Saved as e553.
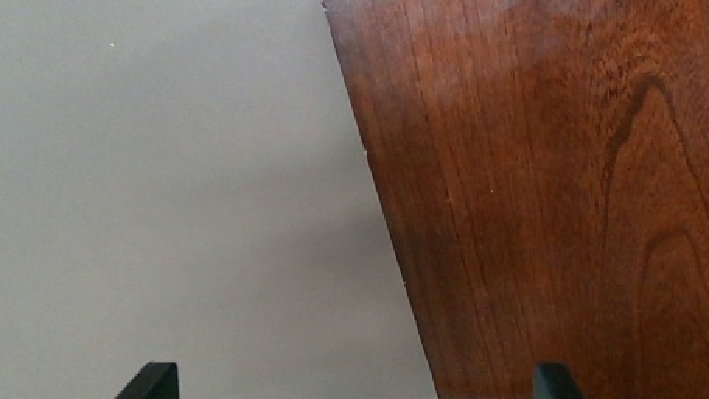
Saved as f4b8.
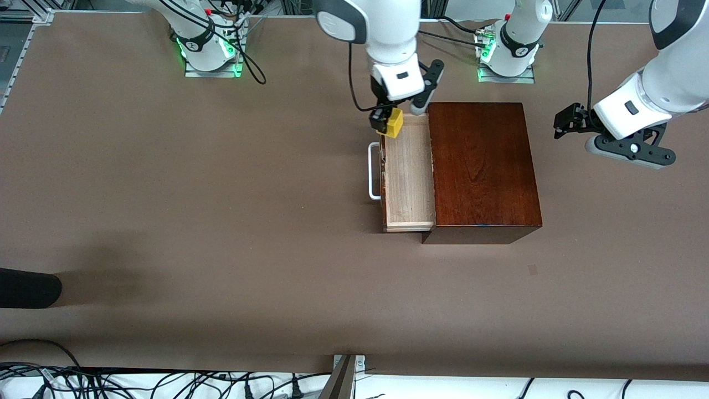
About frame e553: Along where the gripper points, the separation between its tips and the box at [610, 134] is 17cm.
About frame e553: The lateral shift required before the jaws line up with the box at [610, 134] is 13cm right.
